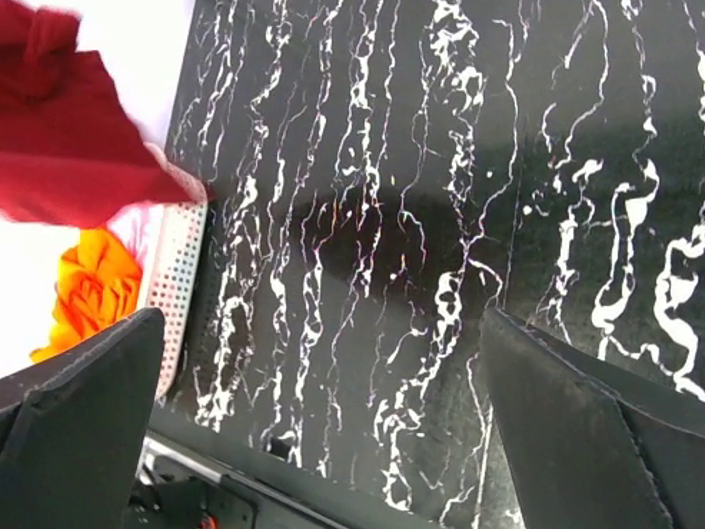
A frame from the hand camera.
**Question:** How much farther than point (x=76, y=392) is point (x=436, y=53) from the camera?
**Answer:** about 444 mm

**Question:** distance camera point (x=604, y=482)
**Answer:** about 87 mm

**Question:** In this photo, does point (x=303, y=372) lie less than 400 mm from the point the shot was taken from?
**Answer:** no

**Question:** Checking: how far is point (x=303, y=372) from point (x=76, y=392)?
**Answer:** about 489 mm

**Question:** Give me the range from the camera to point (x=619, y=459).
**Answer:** about 82 mm

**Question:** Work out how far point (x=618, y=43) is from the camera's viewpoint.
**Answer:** about 428 mm

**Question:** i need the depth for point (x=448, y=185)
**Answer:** about 505 mm

